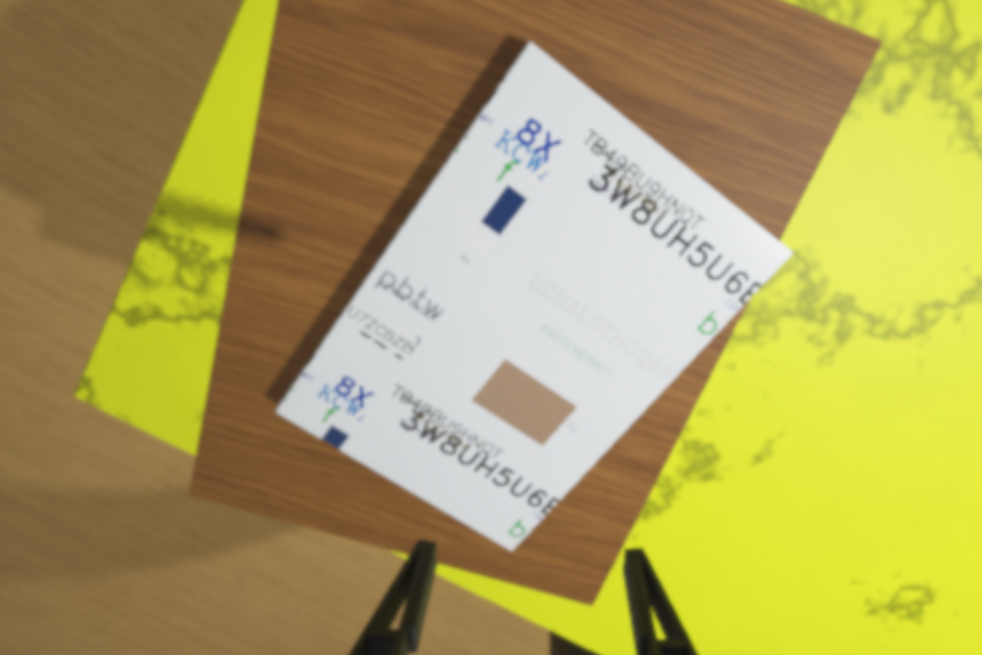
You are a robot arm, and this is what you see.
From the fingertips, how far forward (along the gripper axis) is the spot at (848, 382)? I'd say 17.5 cm.
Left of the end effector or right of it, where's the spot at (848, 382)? The spot at (848, 382)? right.
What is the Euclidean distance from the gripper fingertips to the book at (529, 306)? Around 15.9 cm to the book at (529, 306).
